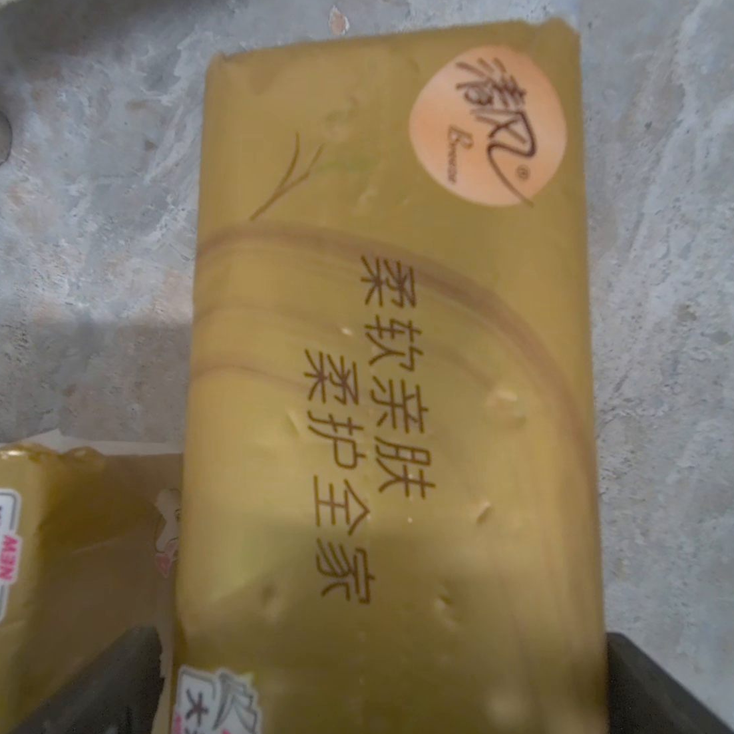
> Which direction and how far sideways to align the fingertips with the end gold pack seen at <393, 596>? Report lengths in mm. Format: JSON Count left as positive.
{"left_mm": -3}
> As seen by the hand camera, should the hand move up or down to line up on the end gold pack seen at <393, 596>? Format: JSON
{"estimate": "up"}
